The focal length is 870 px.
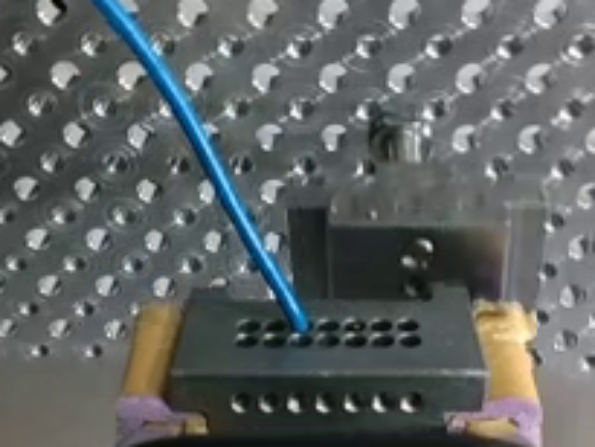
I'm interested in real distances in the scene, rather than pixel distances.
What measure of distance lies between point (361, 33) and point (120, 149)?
0.084 metres

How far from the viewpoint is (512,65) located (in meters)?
0.248

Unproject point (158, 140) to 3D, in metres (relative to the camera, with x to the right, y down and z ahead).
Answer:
(-0.043, -0.026, 0.271)

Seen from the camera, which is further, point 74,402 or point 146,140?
point 74,402

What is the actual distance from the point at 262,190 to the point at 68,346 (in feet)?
0.331

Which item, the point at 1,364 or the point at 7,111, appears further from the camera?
the point at 1,364

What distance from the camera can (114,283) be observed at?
30.7cm

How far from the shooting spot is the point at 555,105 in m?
0.254

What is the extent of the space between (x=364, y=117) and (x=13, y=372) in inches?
6.69

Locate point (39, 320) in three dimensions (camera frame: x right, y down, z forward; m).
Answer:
(-0.092, 0.035, 0.316)

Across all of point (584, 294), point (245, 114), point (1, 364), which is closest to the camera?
point (245, 114)

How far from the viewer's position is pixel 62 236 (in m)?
0.294

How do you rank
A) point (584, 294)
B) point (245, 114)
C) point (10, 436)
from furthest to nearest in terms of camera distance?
1. point (10, 436)
2. point (584, 294)
3. point (245, 114)

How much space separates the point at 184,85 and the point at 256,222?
5.2 centimetres

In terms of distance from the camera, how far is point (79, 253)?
0.298 m

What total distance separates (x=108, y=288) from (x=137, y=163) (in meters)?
0.054

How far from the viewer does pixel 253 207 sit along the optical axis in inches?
11.10

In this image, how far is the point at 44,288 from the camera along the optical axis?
30.9cm

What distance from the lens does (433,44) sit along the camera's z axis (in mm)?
248

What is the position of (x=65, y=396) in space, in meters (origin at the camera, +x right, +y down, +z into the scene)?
(-0.088, 0.066, 0.337)

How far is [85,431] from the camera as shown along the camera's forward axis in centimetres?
34.8

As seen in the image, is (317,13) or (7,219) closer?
(317,13)

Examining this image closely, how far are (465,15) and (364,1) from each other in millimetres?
29
